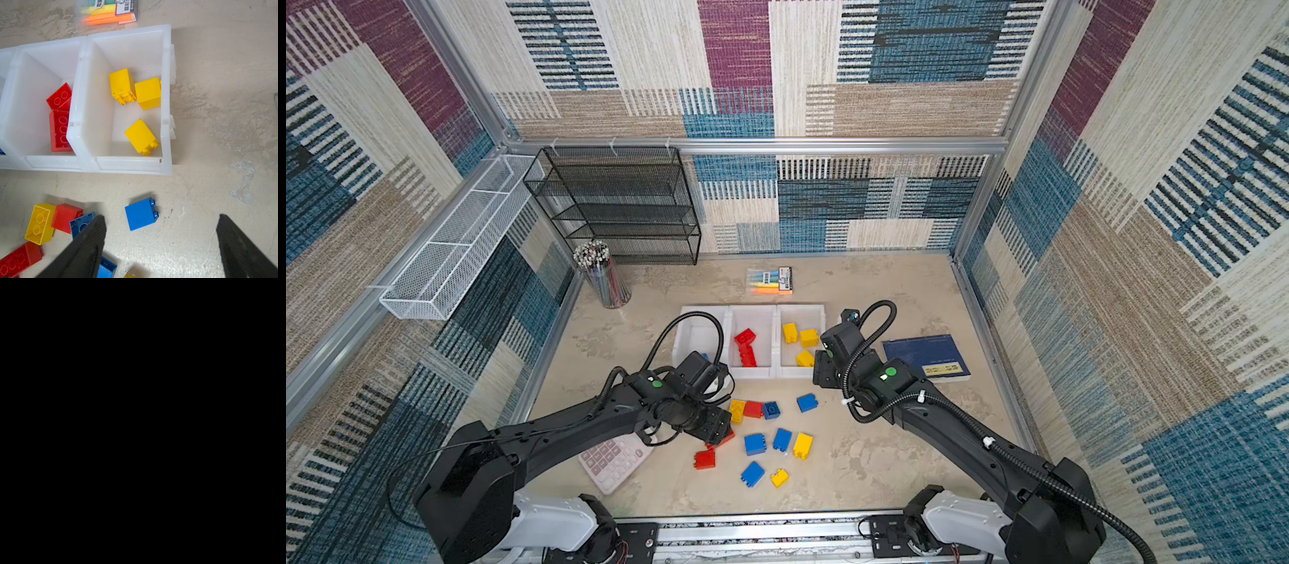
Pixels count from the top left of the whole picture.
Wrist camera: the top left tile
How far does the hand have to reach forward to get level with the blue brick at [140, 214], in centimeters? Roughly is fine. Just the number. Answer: 9
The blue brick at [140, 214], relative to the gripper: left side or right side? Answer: left
